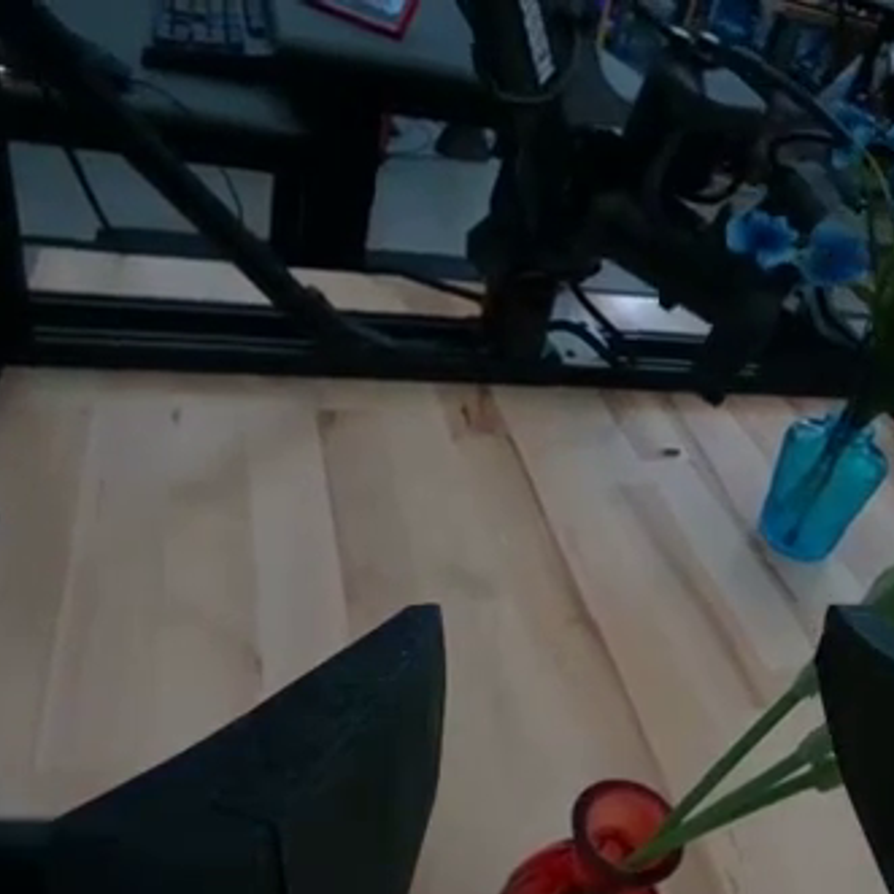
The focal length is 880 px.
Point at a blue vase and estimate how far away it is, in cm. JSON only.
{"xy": [825, 487], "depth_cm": 57.4}
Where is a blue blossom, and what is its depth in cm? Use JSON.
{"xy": [757, 230], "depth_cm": 48.5}
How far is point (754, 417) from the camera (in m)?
0.747
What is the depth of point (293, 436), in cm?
57.8
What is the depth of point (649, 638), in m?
0.504
